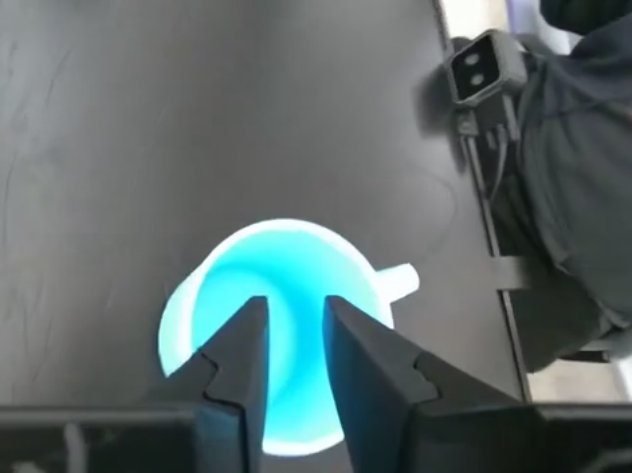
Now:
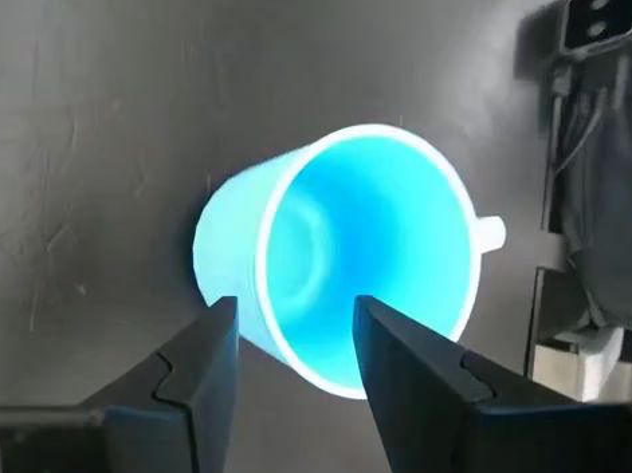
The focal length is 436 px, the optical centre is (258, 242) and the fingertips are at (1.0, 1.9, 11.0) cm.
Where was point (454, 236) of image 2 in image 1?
[358, 294]
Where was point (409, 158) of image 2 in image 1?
[305, 240]
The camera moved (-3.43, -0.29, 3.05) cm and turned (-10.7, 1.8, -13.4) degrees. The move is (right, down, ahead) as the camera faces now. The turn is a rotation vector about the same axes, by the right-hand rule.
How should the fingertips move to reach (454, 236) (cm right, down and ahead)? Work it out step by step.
Same point in image 1: (358, 294)
Lens distortion: small
With the camera's turn undone = (358, 294) rotated by (10.7, -1.8, 13.4) degrees = (338, 233)
Shift in x = 338 - 454 = -116 px
Pixels from centre = 338 - 258 = 80 px
Depth = (focal length × move right - pixels from centre × move ahead) / shift = (436 × (-3.43) - 80 × 3.05) / (-116) = (-1495.48 - 244) / (-116) = -1739.48 / (-116) = 15.0 cm
Right of the camera = (x - centre x) × depth / focal length = (454 - 258) × 15.0 / 436 = 6.7 cm
Down from the camera = (y - centre y) × depth / focal length = (236 - 242) × 15.0 / 436 = -0.2 cm
From the fingertips = (right, down, depth) - fingertips = (6.7, -0.2, 15.0) - (1.0, 1.9, 11.0) = (5.7, -2.1, 4.0) cm
Between the fingers? no
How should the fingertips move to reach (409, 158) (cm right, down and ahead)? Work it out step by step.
Same point in image 1: (305, 240)
Lens distortion: small
With the camera's turn undone = (305, 240) rotated by (10.7, -1.8, 13.4) degrees = (301, 168)
Shift in x = 301 - 409 = -108 px
Pixels from centre = 301 - 258 = 43 px
Depth = (focal length × move right - pixels from centre × move ahead) / shift = (436 × (-3.43) - 43 × 3.05) / (-108) = (-1495.48 - 131.15) / (-108) = -1626.63 / (-108) = 15.1 cm
Right of the camera = (x - centre x) × depth / focal length = (409 - 258) × 15.1 / 436 = 5.2 cm
Down from the camera = (y - centre y) × depth / focal length = (158 - 242) × 15.1 / 436 = -2.9 cm
From the fingertips = (right, down, depth) - fingertips = (5.2, -2.9, 15.1) - (1.0, 1.9, 11.0) = (4.2, -4.8, 4.1) cm
Between the fingers? no
